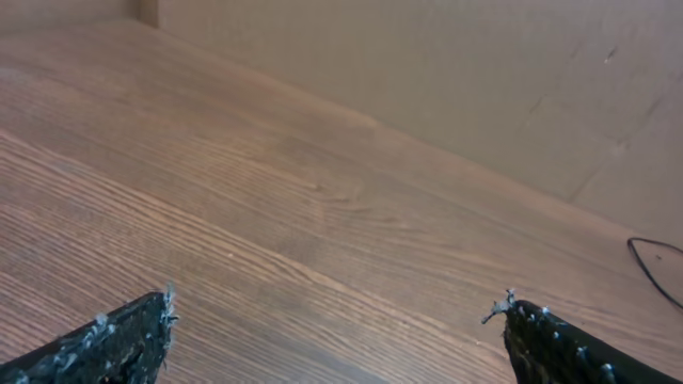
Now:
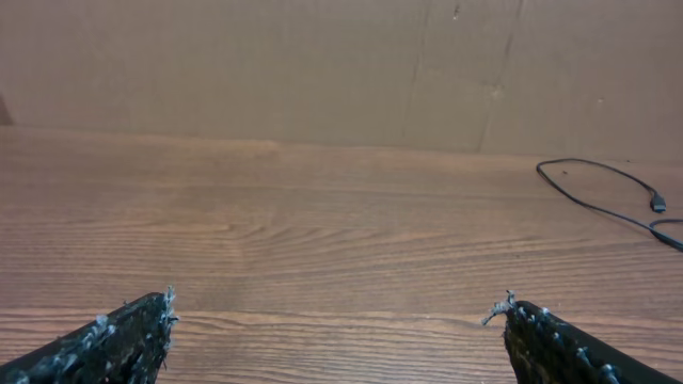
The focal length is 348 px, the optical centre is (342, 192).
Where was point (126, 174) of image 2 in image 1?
[239, 105]
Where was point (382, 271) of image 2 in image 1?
[445, 283]
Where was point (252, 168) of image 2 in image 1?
[348, 138]
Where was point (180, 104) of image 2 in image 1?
[302, 56]
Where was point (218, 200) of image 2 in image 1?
[312, 158]
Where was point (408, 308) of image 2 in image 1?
[461, 327]
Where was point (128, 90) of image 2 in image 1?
[262, 28]
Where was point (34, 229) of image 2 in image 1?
[160, 128]
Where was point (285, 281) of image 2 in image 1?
[356, 256]
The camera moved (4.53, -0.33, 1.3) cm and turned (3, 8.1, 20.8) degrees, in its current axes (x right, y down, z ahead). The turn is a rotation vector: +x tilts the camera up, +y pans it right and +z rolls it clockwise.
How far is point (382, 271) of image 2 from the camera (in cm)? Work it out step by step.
In image 1: (445, 283)
Lens distortion: small
Without the rotation = (445, 283) rotated by (-3, -8.1, -20.8) degrees = (423, 266)
Shift in x = 423 − 382 = 41 px
Pixels from centre = 423 − 342 = 81 px
Depth = (focal length × move right − pixels from centre × move ahead) / shift = (348 × 4.53 − 81 × 1.3) / 41 = (1576.44 − 105.3) / 41 = 1471.14 / 41 = 35.9 cm
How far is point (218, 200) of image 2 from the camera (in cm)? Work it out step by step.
In image 1: (312, 158)
Lens distortion: small
Without the rotation = (312, 158) rotated by (-3, -8.1, -20.8) degrees = (256, 197)
Shift in x = 256 − 218 = 38 px
Pixels from centre = 256 − 342 = -86 px
Depth = (focal length × move right − pixels from centre × move ahead) / shift = (348 × 4.53 − (-86) × 1.3) / 38 = (1576.44 − (-111.8)) / 38 = 1688.24 / 38 = 44.4 cm
